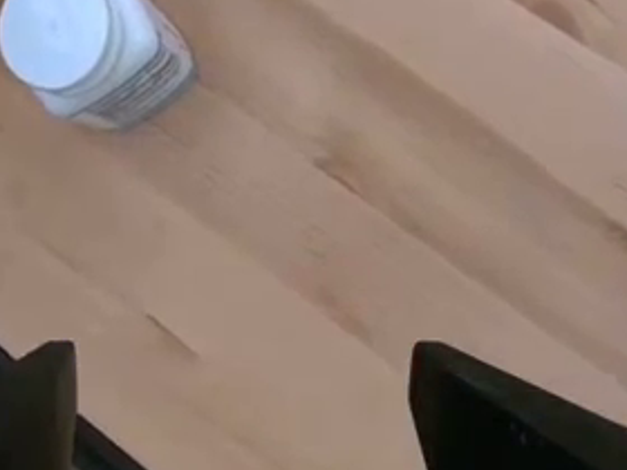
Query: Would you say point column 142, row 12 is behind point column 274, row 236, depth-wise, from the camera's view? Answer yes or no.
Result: no
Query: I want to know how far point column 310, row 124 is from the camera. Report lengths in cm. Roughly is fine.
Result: 30 cm.
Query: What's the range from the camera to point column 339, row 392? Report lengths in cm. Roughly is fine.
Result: I'd estimate 30 cm.
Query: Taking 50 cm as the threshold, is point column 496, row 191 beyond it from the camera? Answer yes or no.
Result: no
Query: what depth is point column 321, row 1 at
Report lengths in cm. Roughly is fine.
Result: Its depth is about 30 cm.
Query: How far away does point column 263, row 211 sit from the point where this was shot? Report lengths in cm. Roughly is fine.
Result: 30 cm or so.
